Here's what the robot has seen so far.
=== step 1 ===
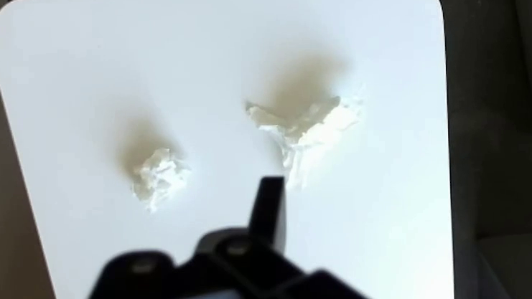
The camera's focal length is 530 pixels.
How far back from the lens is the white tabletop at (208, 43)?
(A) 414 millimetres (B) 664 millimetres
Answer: (A) 414 millimetres
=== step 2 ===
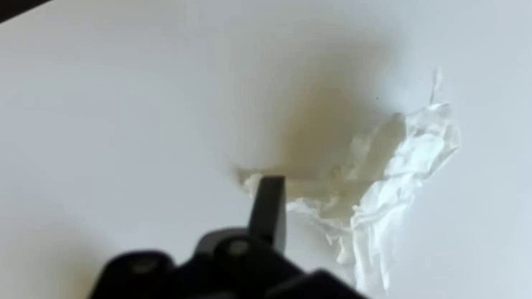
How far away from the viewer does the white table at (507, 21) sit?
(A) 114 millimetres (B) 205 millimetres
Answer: (B) 205 millimetres
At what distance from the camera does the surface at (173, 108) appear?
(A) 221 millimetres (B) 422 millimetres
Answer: (A) 221 millimetres
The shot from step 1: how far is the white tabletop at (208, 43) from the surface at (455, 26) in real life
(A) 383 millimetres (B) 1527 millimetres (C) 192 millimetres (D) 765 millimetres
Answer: (D) 765 millimetres
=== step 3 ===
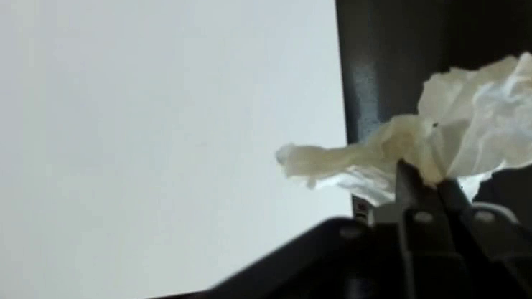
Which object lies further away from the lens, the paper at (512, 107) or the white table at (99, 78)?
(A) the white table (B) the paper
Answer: (A) the white table
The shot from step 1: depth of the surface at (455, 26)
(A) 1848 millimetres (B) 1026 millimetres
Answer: (B) 1026 millimetres
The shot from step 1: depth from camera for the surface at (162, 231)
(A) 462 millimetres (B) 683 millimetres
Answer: (A) 462 millimetres
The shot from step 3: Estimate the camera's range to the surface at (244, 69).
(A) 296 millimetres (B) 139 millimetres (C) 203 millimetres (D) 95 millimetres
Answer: (A) 296 millimetres
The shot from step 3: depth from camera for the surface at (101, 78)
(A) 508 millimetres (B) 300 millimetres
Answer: (B) 300 millimetres
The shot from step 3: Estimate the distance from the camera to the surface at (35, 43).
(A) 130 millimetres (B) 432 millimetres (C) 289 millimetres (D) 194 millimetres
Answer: (C) 289 millimetres
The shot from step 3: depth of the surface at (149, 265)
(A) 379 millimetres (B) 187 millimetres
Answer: (A) 379 millimetres
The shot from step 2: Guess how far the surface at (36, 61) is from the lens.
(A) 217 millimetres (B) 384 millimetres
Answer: (A) 217 millimetres
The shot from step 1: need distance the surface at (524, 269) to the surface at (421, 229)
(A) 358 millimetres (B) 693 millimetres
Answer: (B) 693 millimetres
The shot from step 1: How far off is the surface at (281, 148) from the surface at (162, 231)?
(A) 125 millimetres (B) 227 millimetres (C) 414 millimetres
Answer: (A) 125 millimetres
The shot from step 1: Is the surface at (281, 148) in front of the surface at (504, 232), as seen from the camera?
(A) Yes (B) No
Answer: (A) Yes
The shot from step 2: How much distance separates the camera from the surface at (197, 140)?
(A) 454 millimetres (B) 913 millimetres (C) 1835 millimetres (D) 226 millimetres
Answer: (D) 226 millimetres
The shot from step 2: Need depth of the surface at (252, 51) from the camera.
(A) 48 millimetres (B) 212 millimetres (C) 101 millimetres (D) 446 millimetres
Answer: (B) 212 millimetres
